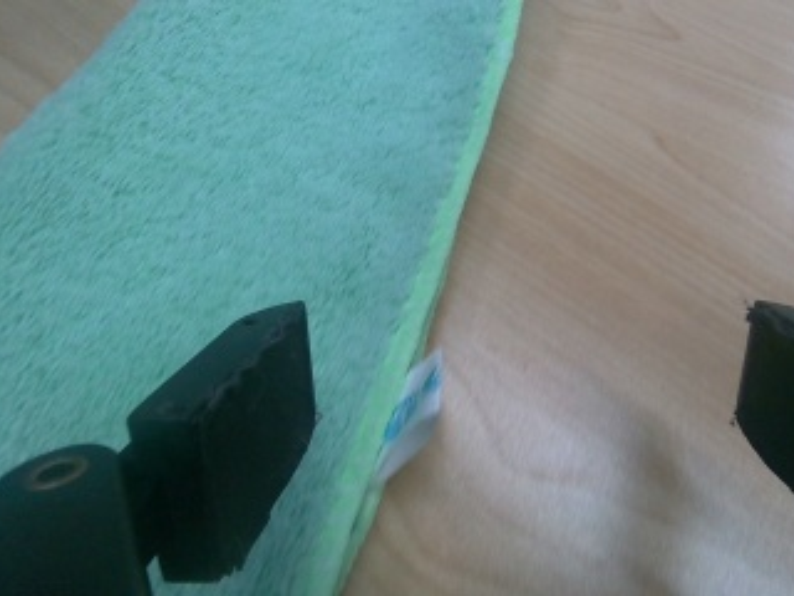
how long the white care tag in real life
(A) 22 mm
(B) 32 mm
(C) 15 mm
(B) 32 mm
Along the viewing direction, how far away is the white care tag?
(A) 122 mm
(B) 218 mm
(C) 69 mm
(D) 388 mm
(A) 122 mm
